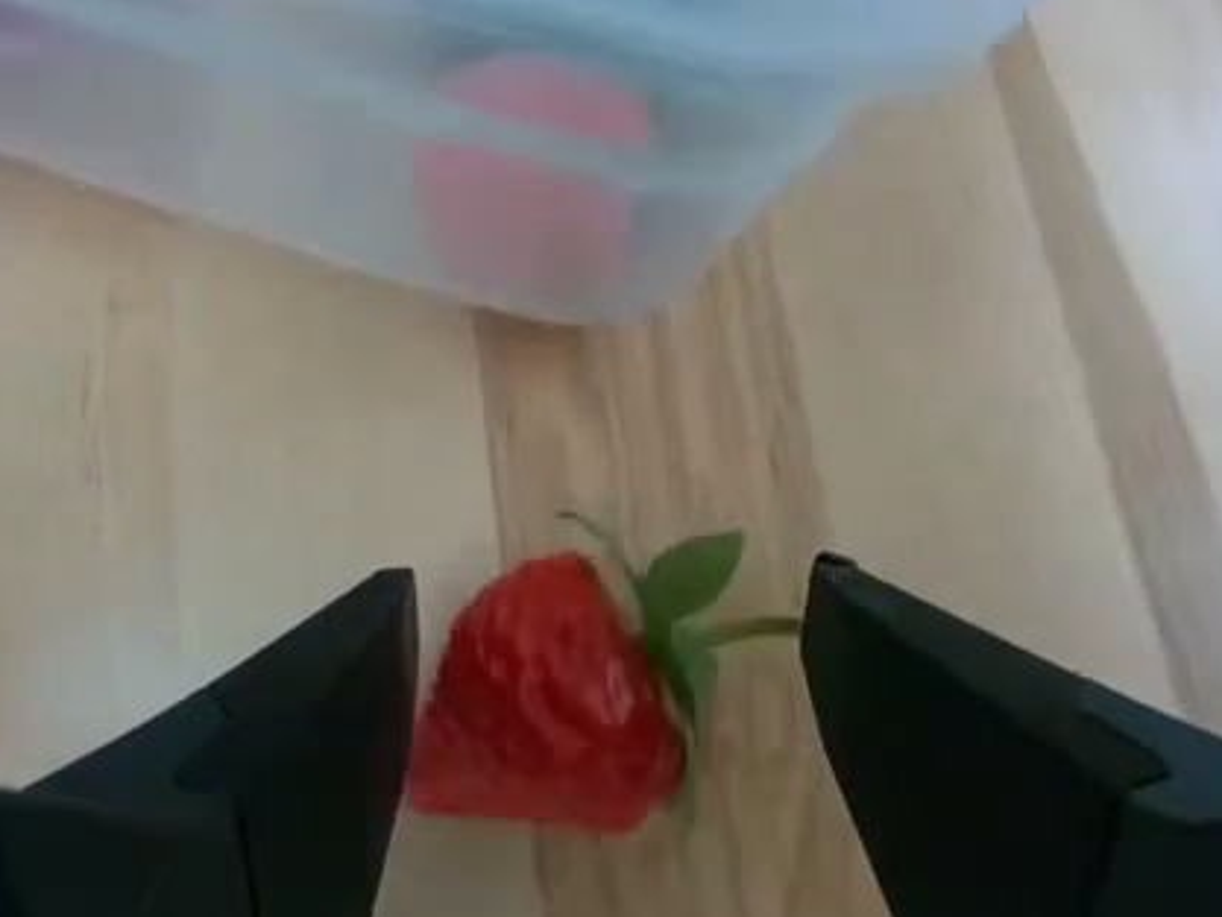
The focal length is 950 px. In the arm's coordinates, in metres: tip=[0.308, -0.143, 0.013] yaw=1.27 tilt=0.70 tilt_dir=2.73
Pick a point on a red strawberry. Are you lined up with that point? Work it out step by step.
Red strawberry: pixel (552, 733)
Spot straight below the gripper: (598, 613)
Error right in the image: about -0.005 m
Error up in the image: about -0.014 m
Image right, in the arm's axes = (cos(yaw), sin(yaw)) = (cos(1.27), sin(1.27)) = (0.296, 0.955)
Image up, in the arm's axes = (-sin(yaw), cos(yaw)) = (-0.955, 0.296)
Move = error right * image right + error up * image up = -0.005 * (0.296, 0.955) + (-0.014) * (-0.955, 0.296) = (0.012, -0.009) m
Goal = tip + move = (0.308, -0.143) + (0.012, -0.009) = (0.320, -0.152) m
Length of the move = sqrt(0.012^2 + (-0.009)^2) = 0.015 m
Lined up (within 0.02 m)? 0.015 < 0.02, so yes
